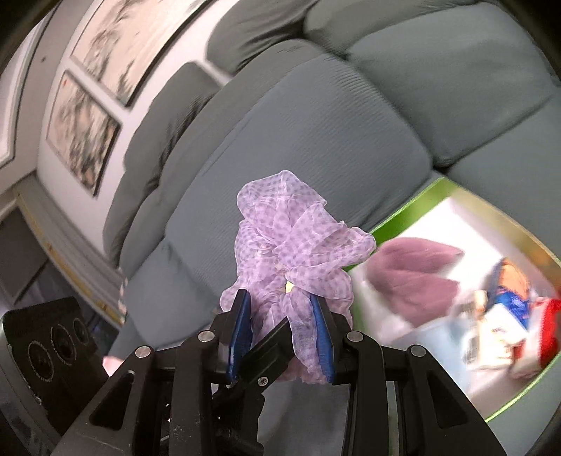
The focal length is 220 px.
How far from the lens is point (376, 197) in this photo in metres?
0.370

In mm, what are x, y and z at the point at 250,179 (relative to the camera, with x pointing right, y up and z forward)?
(-57, 121, 423)

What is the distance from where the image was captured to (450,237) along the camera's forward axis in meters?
0.229

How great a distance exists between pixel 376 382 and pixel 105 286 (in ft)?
5.969

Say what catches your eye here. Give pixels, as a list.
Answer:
- green-rimmed box (466, 225)

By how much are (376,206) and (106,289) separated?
1.770 metres

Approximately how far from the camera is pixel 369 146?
0.339m

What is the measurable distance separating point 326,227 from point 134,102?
108.6 cm

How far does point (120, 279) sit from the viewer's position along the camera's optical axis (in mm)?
1366

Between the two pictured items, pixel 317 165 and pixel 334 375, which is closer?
pixel 334 375

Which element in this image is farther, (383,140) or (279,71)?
(279,71)

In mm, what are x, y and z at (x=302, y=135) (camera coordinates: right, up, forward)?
(42, 189, 360)

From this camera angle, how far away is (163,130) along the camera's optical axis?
60.7cm

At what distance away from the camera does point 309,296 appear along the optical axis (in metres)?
0.107

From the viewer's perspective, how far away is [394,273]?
0.639 ft

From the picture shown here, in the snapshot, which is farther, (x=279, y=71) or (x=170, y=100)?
(x=170, y=100)

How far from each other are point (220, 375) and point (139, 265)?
3.437ft

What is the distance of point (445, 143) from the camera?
30.2 cm
